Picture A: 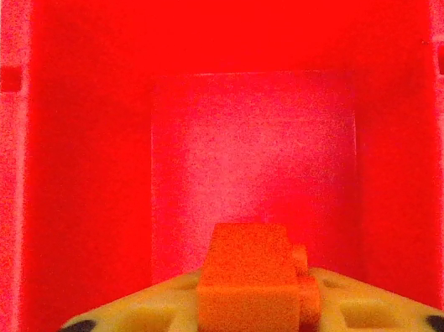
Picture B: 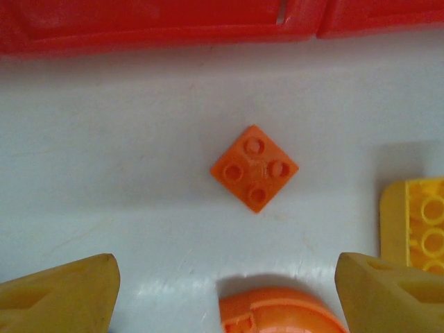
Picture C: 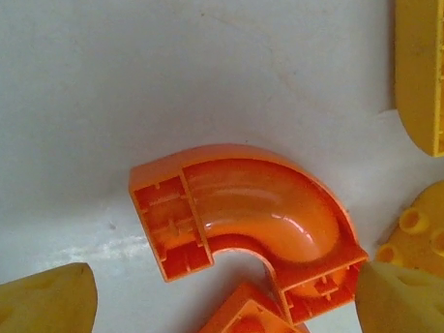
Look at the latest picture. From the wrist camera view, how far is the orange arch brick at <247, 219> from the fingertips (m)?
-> 0.027 metres
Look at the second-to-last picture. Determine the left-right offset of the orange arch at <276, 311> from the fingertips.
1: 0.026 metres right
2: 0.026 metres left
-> 1
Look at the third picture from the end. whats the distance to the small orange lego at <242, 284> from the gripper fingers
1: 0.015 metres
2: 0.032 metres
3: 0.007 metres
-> 2
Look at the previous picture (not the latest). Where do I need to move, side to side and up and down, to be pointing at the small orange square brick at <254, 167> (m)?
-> 0.013 metres right / 0.015 metres up
